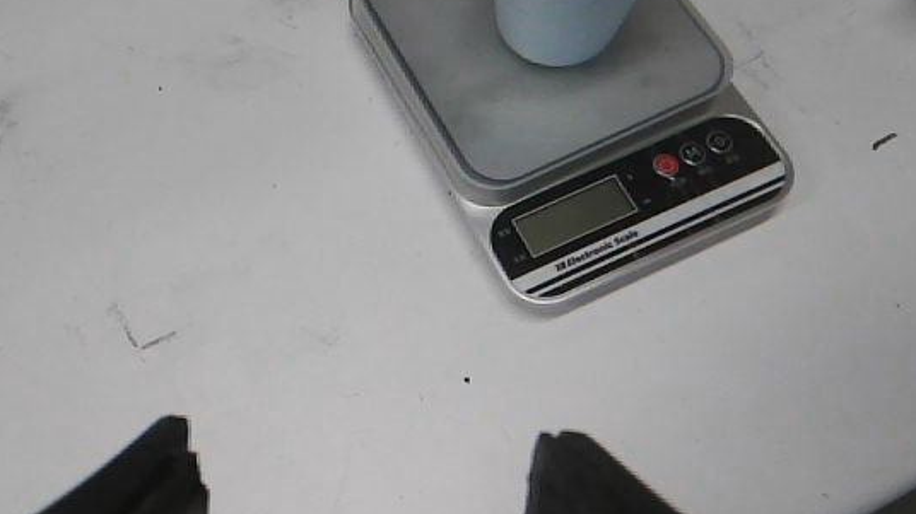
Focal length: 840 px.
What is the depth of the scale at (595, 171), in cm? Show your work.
Actual size ≈ 14.4 cm
Edges: (438, 161), (697, 15)
Size in pixels = √((697 - 438)² + (161 - 15)²) = 297 px
Depth = focal length × actual size / size in pixels = 840 × 14.4 / 297 = 40.7 cm
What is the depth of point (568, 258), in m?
0.375
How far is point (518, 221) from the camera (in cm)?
38.1
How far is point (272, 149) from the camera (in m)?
0.425
